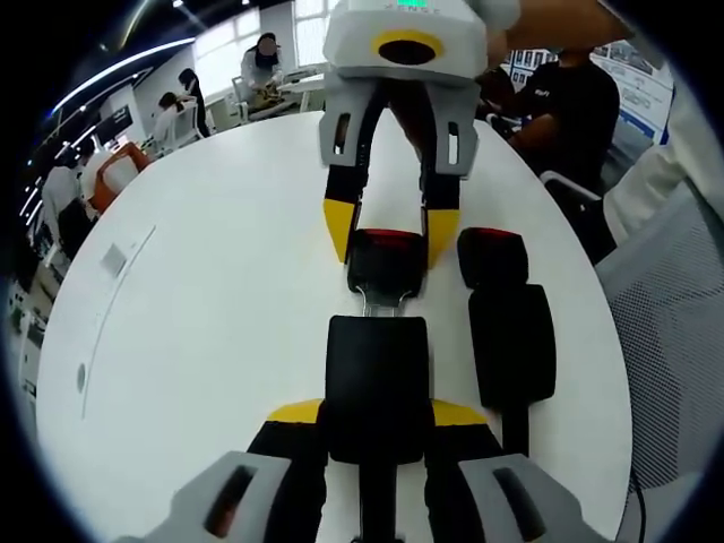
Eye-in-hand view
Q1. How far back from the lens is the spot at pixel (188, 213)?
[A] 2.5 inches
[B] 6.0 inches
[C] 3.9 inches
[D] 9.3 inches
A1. [D]

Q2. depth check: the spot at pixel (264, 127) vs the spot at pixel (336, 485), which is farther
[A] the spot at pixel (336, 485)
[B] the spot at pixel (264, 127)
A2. [B]

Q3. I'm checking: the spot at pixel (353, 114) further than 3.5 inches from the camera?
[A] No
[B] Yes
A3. [B]

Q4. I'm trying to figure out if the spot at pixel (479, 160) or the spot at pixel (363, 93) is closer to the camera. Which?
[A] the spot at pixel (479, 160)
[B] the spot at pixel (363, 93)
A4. [B]

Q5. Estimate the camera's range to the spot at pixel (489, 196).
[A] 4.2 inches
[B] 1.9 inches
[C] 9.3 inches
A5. [C]

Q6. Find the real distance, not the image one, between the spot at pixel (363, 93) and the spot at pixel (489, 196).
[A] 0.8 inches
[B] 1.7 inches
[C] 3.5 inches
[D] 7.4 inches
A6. [D]

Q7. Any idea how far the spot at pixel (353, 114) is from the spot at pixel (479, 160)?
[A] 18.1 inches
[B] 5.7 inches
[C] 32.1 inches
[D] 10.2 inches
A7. [D]

